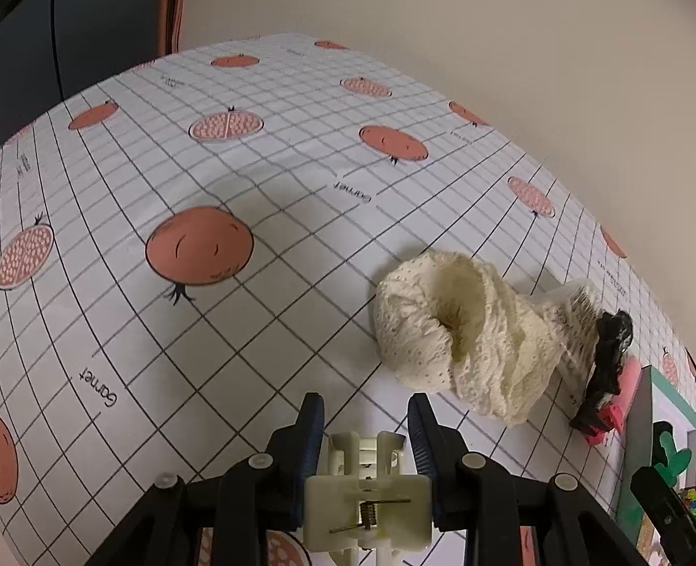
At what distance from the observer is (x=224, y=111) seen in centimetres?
27.2

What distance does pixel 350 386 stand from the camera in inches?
6.17

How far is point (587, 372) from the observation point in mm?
172

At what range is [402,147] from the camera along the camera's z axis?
11.64 inches

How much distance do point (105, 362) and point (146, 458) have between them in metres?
0.057

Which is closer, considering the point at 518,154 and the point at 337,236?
the point at 337,236

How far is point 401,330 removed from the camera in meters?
0.158

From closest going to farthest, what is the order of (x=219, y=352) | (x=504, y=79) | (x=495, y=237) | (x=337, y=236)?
(x=219, y=352) → (x=337, y=236) → (x=495, y=237) → (x=504, y=79)

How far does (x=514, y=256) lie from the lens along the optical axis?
25.0cm

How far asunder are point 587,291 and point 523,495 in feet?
0.684

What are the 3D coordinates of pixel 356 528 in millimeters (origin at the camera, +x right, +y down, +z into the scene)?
(1, 64, 64)

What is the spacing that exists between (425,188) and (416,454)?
0.228 metres

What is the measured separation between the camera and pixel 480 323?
139 mm

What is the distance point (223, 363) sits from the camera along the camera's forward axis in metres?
0.148

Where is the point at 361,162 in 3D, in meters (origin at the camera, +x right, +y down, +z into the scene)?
(0.011, -0.106, 0.263)

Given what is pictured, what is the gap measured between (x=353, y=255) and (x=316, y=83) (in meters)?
0.286

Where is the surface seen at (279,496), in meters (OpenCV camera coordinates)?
(-0.018, 0.052, 0.063)

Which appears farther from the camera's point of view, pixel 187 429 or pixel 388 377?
pixel 388 377

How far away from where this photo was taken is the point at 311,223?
0.210 metres

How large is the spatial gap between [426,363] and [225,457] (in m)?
0.109

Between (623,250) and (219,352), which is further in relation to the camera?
(623,250)

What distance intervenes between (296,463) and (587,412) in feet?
0.646

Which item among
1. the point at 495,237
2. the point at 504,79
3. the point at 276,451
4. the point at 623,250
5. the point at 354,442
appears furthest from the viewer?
the point at 504,79
